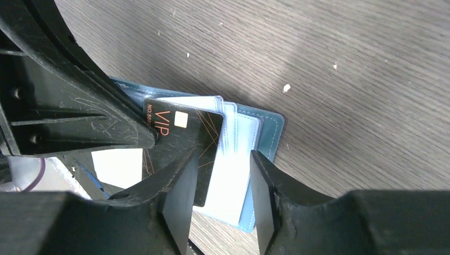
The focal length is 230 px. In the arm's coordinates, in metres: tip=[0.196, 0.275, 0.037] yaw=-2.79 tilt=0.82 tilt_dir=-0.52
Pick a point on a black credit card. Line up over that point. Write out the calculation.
Black credit card: at (188, 127)
Where the gripper would land: (229, 149)
Error right in the picture ≈ -0.024 m
Error up in the picture ≈ 0.015 m
Picture right, in the arm's axes = (cos(yaw), sin(yaw)) = (cos(-2.79), sin(-2.79)) = (-0.939, -0.344)
Picture up, in the arm's axes = (-sin(yaw), cos(yaw)) = (0.344, -0.939)
Move = error right × picture right + error up × picture up = -0.024 × (-0.939, -0.344) + 0.015 × (0.344, -0.939) = (0.028, -0.006) m
Target = tip + move = (0.196, 0.275) + (0.028, -0.006) = (0.224, 0.269) m
Length of the move = √(0.028² + (-0.006)²) = 0.029 m
Lined up to begin with (within 0.02 m)? 0.029 ≥ 0.02, so no
